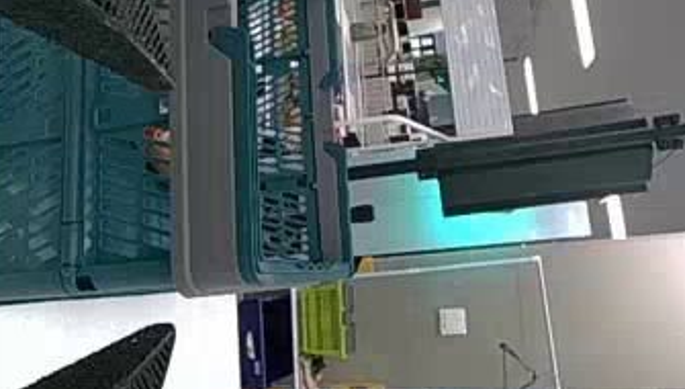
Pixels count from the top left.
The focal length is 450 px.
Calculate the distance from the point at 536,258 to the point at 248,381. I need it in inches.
About 53.5 in
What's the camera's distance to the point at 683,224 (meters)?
About 2.729 m
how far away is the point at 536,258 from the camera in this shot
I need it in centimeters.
About 198.5 cm
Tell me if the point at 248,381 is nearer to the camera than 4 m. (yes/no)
Yes
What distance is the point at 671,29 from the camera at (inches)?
About 115.8 in
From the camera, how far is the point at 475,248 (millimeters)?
About 2233 mm
